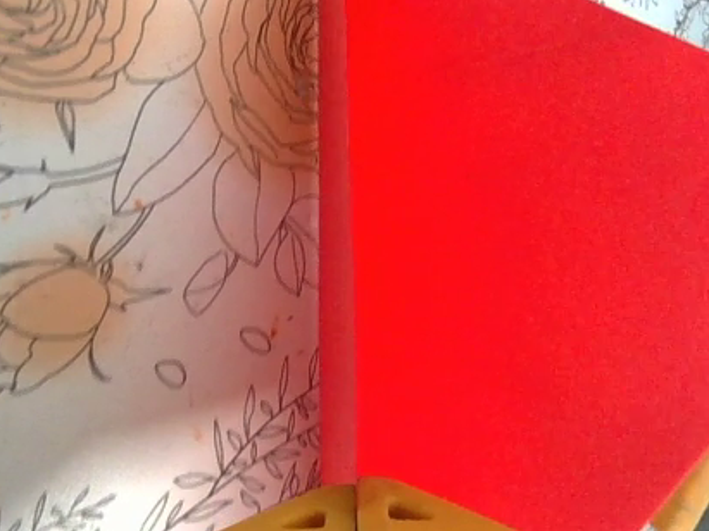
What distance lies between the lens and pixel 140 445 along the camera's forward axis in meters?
0.10

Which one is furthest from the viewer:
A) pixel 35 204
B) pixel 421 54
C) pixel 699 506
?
pixel 699 506

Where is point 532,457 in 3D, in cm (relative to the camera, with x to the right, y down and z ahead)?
(2.9, 3.1, 11.1)

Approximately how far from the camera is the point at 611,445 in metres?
0.11

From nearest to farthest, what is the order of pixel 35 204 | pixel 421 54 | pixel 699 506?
pixel 35 204
pixel 421 54
pixel 699 506

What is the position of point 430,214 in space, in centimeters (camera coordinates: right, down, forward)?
(1.2, -0.8, 10.7)

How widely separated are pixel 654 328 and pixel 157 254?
0.08 meters

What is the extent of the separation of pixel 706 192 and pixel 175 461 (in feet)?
0.30

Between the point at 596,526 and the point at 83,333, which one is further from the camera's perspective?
the point at 596,526

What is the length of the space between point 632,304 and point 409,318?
35 millimetres

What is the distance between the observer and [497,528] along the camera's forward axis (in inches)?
2.97

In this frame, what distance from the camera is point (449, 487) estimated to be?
110 mm

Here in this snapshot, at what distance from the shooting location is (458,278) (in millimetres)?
108

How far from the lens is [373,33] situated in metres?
0.10

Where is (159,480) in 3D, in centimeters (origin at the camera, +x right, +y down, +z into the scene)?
(-3.0, 3.3, 10.4)

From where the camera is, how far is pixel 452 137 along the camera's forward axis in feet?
0.35

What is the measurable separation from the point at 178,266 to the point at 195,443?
30 millimetres

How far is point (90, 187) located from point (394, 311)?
0.05 meters

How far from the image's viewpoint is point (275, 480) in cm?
12.2

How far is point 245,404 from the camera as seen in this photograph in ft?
0.37

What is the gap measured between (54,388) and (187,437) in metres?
0.02

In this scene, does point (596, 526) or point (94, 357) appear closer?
point (94, 357)
